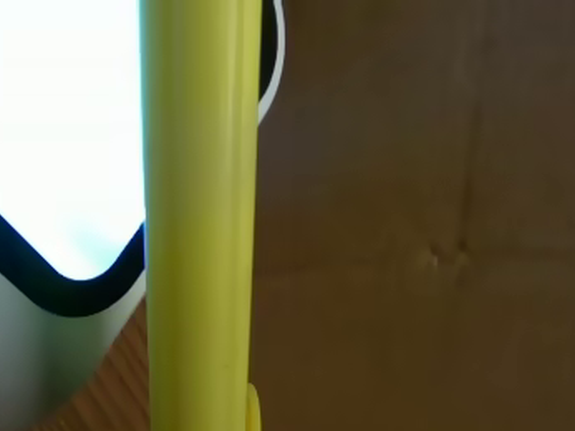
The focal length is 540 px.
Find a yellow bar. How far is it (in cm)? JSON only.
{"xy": [199, 32], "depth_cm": 5.5}
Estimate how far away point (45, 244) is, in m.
0.086
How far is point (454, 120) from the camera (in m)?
0.165
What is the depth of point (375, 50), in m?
0.160
